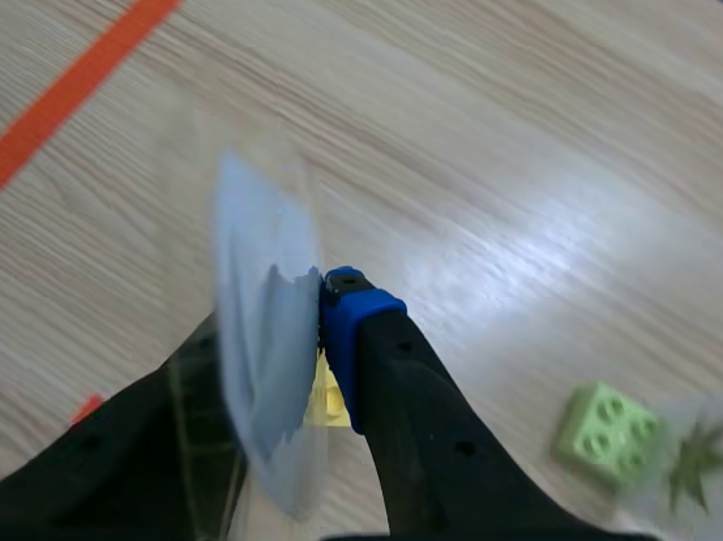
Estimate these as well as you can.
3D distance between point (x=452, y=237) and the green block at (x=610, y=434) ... 0.12 metres
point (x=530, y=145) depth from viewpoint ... 0.28 metres
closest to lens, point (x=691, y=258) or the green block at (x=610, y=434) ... the green block at (x=610, y=434)
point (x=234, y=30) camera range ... 0.28 metres
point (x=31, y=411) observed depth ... 0.22 metres
